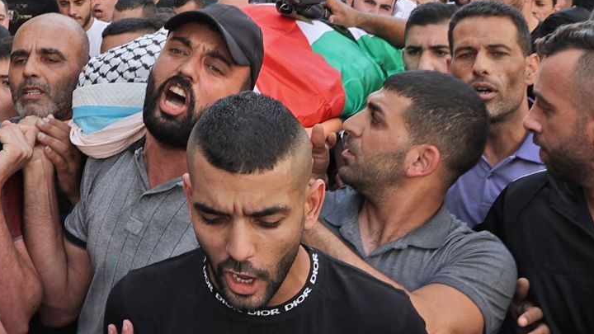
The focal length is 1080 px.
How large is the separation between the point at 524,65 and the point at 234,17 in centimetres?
135

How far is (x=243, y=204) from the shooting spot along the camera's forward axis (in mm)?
2519

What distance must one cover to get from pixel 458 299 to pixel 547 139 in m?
0.65

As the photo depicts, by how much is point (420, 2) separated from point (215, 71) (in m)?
5.59

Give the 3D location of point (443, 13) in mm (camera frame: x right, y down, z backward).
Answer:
(668, -706, -5049)

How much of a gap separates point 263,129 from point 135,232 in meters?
0.73

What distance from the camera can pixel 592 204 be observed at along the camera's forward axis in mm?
3248

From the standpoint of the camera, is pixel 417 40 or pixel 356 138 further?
pixel 417 40

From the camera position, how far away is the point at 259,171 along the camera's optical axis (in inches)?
99.5

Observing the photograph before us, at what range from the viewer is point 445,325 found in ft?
9.41

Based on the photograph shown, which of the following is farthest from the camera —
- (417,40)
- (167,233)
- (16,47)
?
(417,40)

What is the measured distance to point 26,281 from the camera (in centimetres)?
312

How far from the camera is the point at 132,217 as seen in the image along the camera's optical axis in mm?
3143

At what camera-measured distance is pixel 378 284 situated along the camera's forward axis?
8.64ft

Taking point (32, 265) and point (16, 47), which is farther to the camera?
point (16, 47)

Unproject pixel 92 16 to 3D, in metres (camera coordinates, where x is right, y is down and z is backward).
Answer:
(-1.63, -1.20, -8.52)

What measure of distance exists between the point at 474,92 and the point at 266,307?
1.31 metres

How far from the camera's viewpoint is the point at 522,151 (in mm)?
3931

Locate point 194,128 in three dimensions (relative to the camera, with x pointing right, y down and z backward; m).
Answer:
(-0.25, -0.10, -2.67)

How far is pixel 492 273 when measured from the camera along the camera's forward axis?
3.05 meters

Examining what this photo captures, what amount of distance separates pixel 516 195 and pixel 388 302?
0.93 metres

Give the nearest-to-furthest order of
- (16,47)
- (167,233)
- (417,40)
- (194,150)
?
(194,150)
(167,233)
(16,47)
(417,40)

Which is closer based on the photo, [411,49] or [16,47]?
[16,47]
